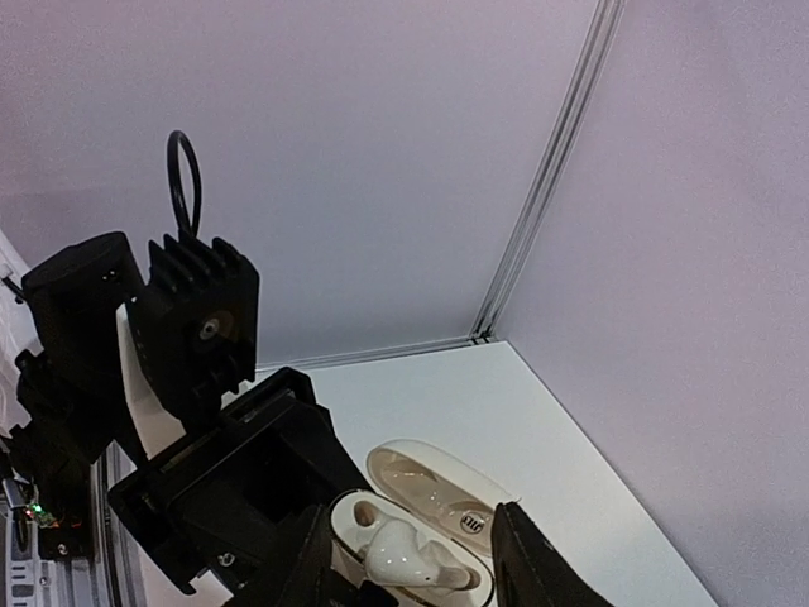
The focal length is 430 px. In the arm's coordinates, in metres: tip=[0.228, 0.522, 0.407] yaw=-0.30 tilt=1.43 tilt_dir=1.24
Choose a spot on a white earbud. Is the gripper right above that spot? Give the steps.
White earbud: at (397, 562)
Going straight down, the gripper lands at: (399, 546)
Gap right in the picture ≈ 0.001 m
Gap up in the picture ≈ -0.005 m
Picture right, in the arm's axes = (cos(yaw), sin(yaw)) = (cos(-0.30), sin(-0.30)) = (0.955, -0.296)
Picture up, in the arm's axes = (-sin(yaw), cos(yaw)) = (0.296, 0.955)
Move = gap right * picture right + gap up * picture up = 0.001 * (0.955, -0.296) + (-0.005) * (0.296, 0.955) = (-0.001, -0.005) m
New position = tip + move = (0.228, 0.522) + (-0.001, -0.005) = (0.227, 0.517) m
Distance to move = sqrt((-0.001)^2 + (-0.005)^2) = 0.005 m
Lined up (within 0.02 m)? 0.005 < 0.02, so yes
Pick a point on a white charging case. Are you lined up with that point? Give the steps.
White charging case: at (443, 496)
Going straight down, the gripper lands at: (399, 546)
Gap right in the picture ≈ 0.014 m
Gap up in the picture ≈ 0.017 m
Picture right, in the arm's axes = (cos(yaw), sin(yaw)) = (cos(-0.30), sin(-0.30)) = (0.955, -0.296)
Picture up, in the arm's axes = (-sin(yaw), cos(yaw)) = (0.296, 0.955)
Move = gap right * picture right + gap up * picture up = 0.014 * (0.955, -0.296) + 0.017 * (0.296, 0.955) = (0.018, 0.012) m
New position = tip + move = (0.228, 0.522) + (0.018, 0.012) = (0.246, 0.534) m
Distance to move = sqrt(0.018^2 + 0.012^2) = 0.022 m
Lined up (within 0.02 m)? 0.022 >= 0.02, so no
